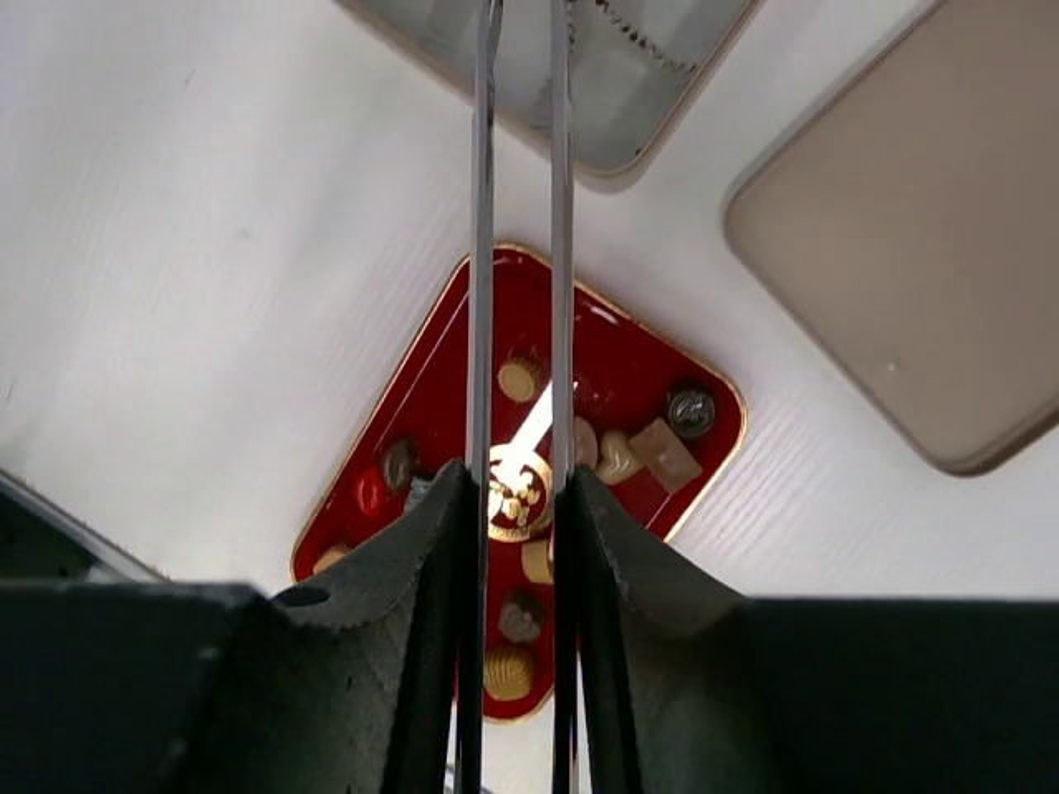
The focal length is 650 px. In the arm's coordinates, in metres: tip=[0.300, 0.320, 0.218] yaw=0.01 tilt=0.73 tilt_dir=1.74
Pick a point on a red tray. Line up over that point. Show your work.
Red tray: pixel (626, 368)
Where the gripper would land: (579, 372)
Offset right in the picture ≈ 0.025 m
Offset up in the picture ≈ 0.003 m
Picture right, in the arm's axes = (cos(yaw), sin(yaw)) = (cos(0.01), sin(0.01)) = (1.000, 0.010)
Picture up, in the arm's axes = (-sin(yaw), cos(yaw)) = (-0.010, 1.000)
Move = offset right × picture right + offset up × picture up = 0.025 × (1.000, 0.010) + 0.003 × (-0.010, 1.000) = (0.025, 0.003) m
New position = tip + move = (0.300, 0.320) + (0.025, 0.003) = (0.325, 0.323) m
Length of the move = √(0.025² + 0.003²) = 0.025 m
Lined up already (within 0.02 m)? 0.025 ≥ 0.02, so no
